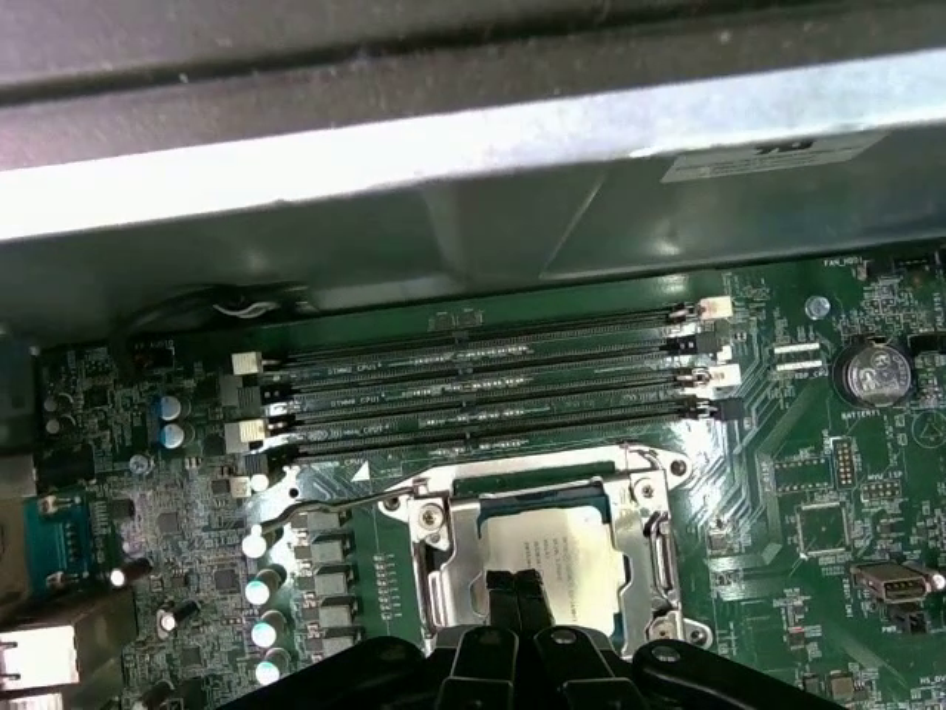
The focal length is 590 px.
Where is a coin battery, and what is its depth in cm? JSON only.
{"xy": [872, 370], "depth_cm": 18.5}
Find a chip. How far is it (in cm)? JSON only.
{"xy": [574, 543], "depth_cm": 18.4}
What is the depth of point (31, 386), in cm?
16.0
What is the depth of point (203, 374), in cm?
19.4
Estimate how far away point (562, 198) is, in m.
0.099
